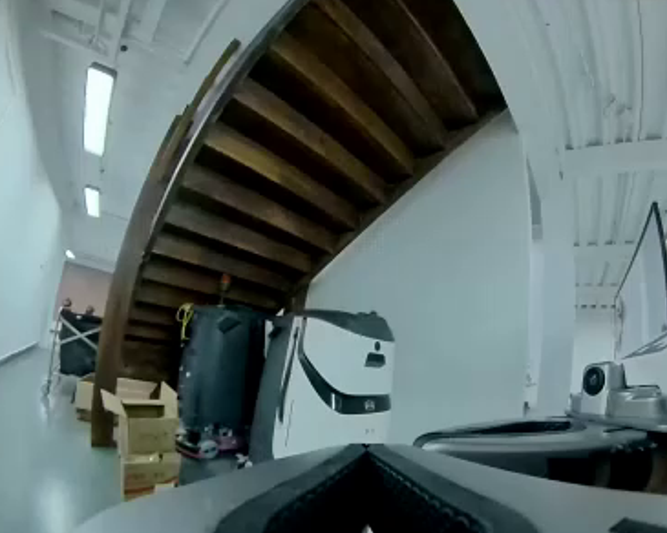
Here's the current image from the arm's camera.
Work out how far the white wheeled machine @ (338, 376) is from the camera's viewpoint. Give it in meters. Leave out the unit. 1.218
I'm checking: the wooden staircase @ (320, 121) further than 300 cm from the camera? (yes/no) No.
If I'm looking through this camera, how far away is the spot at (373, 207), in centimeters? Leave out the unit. 201.0
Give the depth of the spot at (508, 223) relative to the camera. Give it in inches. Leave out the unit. 52.9
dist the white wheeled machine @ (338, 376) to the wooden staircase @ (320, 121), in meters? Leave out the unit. 1.394
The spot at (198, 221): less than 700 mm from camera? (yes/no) No.
